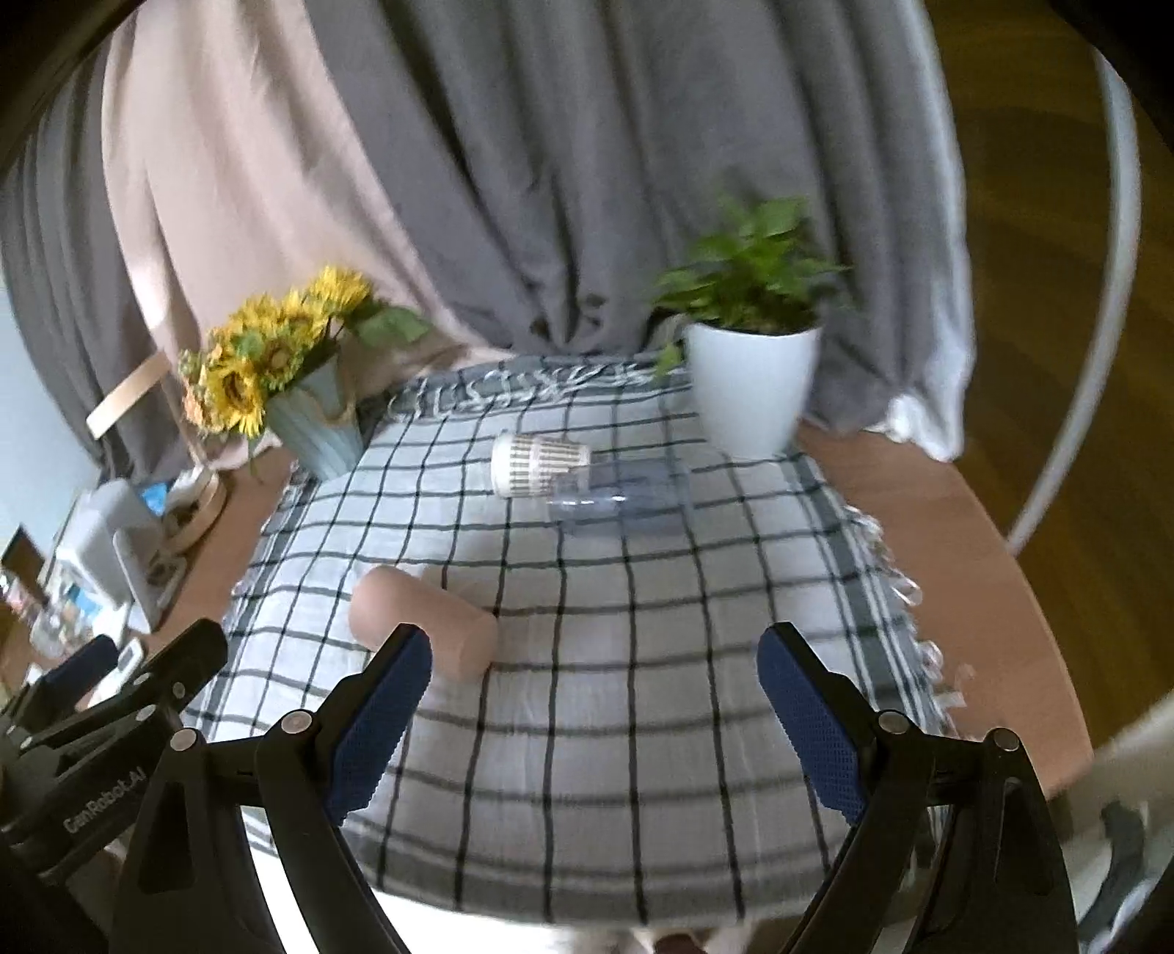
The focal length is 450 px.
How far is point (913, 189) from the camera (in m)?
0.266
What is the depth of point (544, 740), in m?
0.283
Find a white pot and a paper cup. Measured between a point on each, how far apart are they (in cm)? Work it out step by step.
White pot: at (752, 382), depth ≈ 39.5 cm
Paper cup: at (523, 465), depth ≈ 42.9 cm
Gap across the image ≈ 22.9 cm
Depth gap = 42.9 − 39.5 = 3.4 cm
Straight-line distance = √(gap across the image² + depth gap²) = √(22.9² + 3.4²) = 23.2 cm
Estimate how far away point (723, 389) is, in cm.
41.8
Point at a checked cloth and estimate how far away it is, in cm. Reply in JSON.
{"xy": [617, 773], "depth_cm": 26.0}
